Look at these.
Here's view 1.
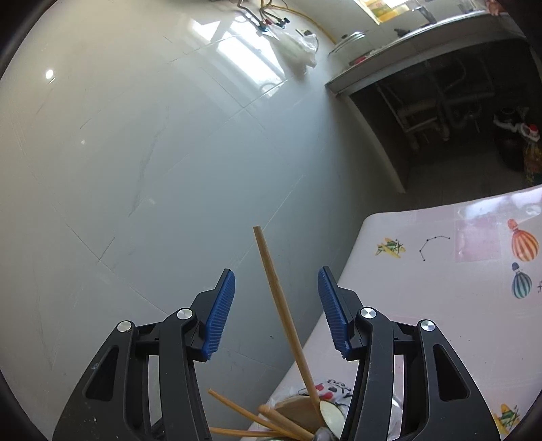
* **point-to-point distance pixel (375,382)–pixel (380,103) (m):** 1.39
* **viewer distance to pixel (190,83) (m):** 0.49
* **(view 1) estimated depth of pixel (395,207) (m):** 1.07
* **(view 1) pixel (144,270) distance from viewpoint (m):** 0.42
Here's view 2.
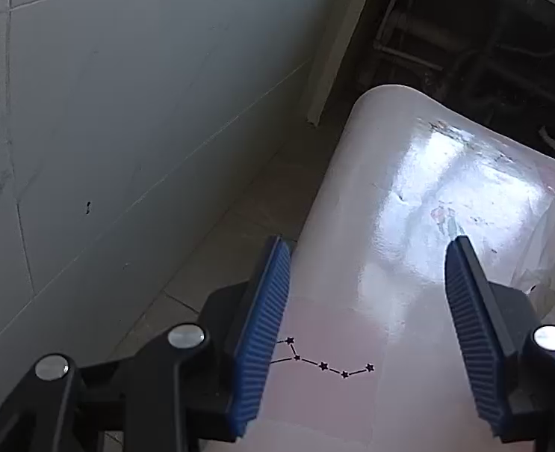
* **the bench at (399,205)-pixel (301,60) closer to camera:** bench at (399,205)
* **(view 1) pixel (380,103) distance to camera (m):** 1.02
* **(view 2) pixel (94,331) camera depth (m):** 0.62
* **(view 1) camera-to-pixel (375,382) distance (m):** 0.04
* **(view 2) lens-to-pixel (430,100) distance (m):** 0.64
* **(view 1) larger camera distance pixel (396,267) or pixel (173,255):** pixel (173,255)
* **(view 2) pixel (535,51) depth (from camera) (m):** 1.27
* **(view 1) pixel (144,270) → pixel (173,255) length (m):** 0.08
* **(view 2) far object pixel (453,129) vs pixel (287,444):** pixel (453,129)
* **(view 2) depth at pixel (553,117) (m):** 1.35
